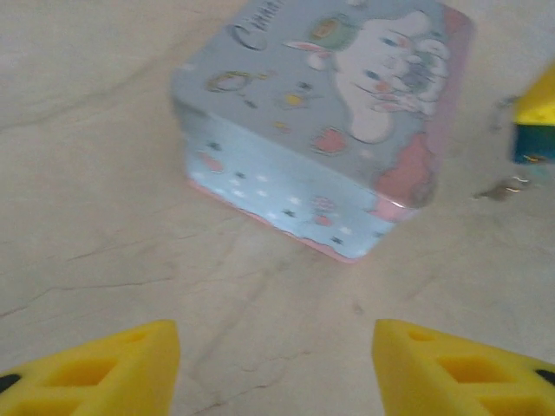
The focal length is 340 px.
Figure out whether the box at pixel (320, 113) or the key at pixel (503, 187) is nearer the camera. The box is closest.
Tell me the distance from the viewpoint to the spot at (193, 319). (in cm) Somewhere near 17.7 cm.
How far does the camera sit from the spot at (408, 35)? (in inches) 7.9 in or so.
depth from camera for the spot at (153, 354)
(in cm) About 7.6 cm from the camera.
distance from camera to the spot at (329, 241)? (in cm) Somewhere near 19.2 cm.
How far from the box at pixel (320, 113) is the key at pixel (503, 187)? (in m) Roughly 0.182 m.
